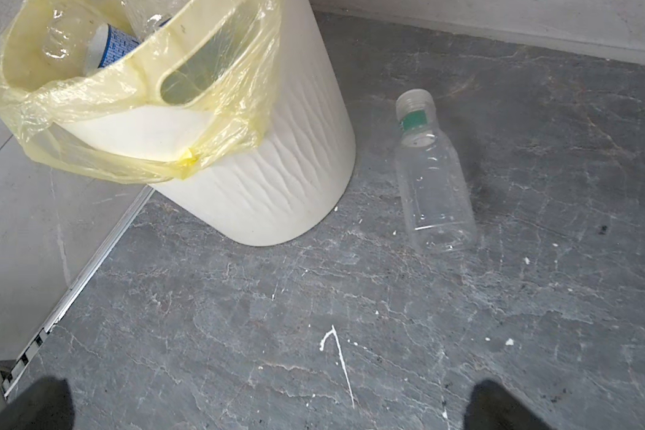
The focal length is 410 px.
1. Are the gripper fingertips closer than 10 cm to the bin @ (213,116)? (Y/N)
N.
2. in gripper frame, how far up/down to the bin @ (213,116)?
Down by 2.1 cm.
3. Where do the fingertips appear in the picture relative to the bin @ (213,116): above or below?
Below.
